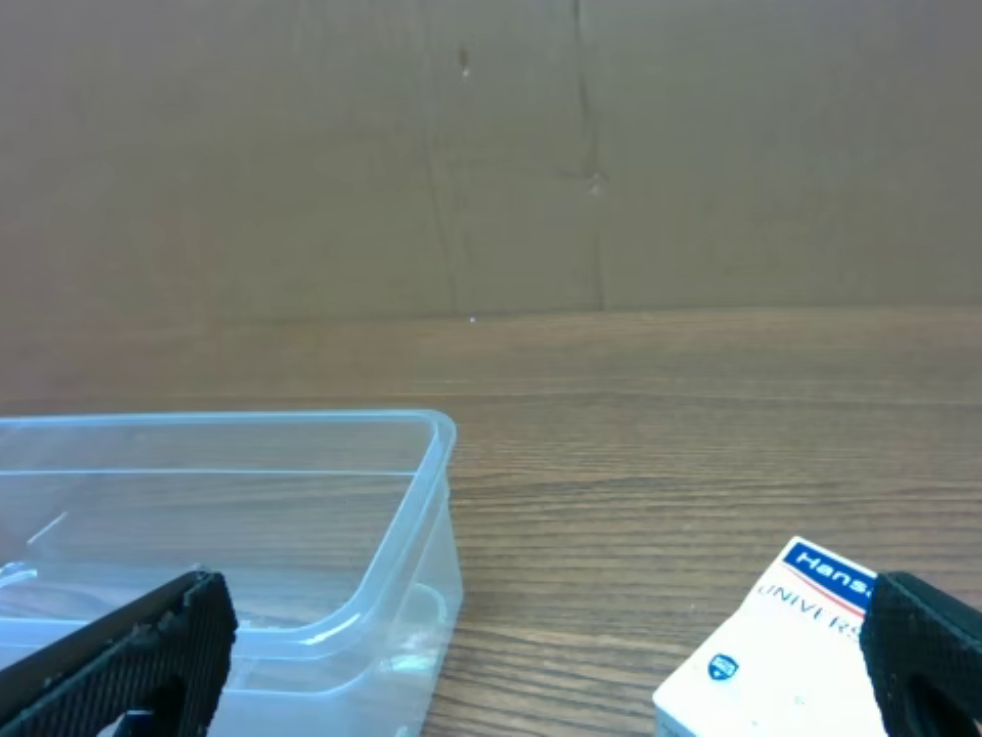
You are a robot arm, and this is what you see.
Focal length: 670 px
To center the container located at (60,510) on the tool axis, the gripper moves 10.9 inches left and 6.3 inches down.
